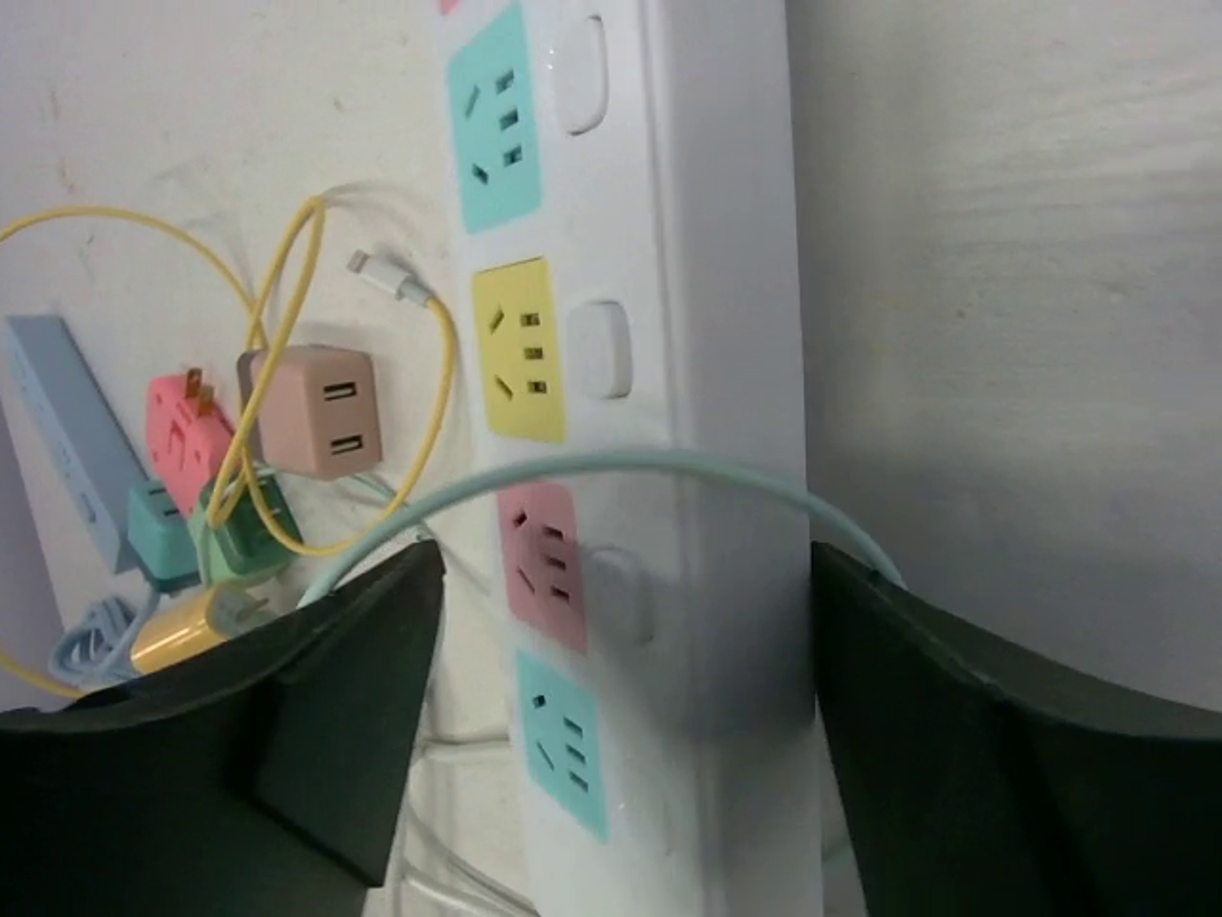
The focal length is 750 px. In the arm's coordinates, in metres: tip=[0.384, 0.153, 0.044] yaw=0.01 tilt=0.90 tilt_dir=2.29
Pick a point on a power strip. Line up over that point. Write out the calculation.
Power strip: pixel (625, 247)
Going straight down, the gripper lands at: (619, 560)
Error right in the picture ≈ 0.017 m
Error up in the picture ≈ 0.059 m
Picture right, in the arm's axes = (cos(yaw), sin(yaw)) = (cos(0.01), sin(0.01)) = (1.000, 0.010)
Picture up, in the arm's axes = (-sin(yaw), cos(yaw)) = (-0.010, 1.000)
Move = error right · picture right + error up · picture up = 0.017 · (1.000, 0.010) + 0.059 · (-0.010, 1.000) = (0.016, 0.059) m
New position = tip + move = (0.384, 0.153) + (0.016, 0.059) = (0.400, 0.212) m
Length of the move = √(0.016² + 0.059²) = 0.061 m
Lined up to begin with (within 0.02 m)? 0.061 ≥ 0.02, so no
